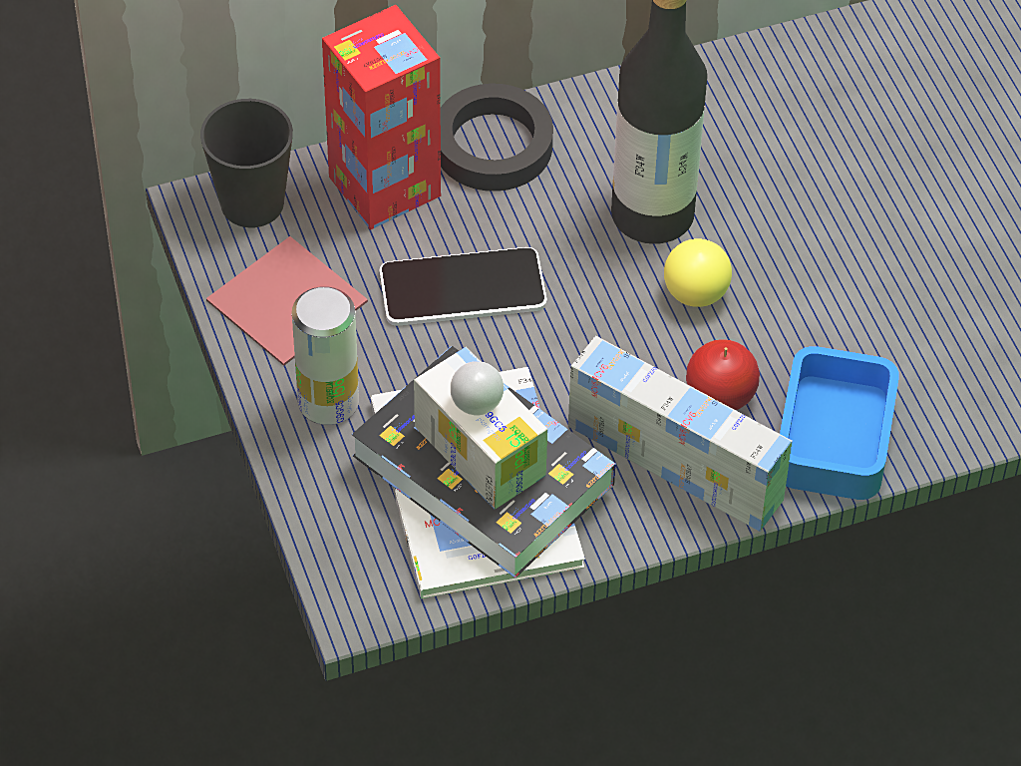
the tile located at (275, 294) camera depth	9.3 ft
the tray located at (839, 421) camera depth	9.0 ft
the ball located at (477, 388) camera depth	8.5 ft
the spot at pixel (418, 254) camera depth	9.4 ft
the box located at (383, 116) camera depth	9.1 ft
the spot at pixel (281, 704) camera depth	10.9 ft
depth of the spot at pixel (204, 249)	9.4 ft
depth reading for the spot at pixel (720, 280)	9.2 ft
